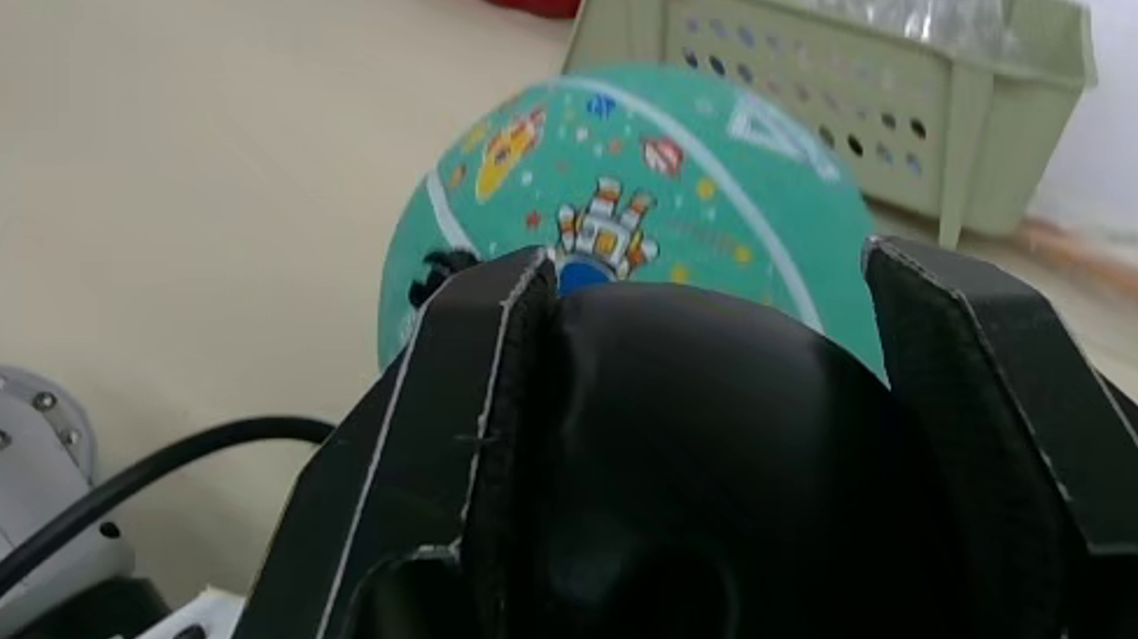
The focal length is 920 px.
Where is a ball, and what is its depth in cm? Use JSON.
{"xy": [644, 171], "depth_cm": 25.5}
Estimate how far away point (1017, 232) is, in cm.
54.1
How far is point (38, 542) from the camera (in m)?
0.186
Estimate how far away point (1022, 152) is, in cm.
51.0
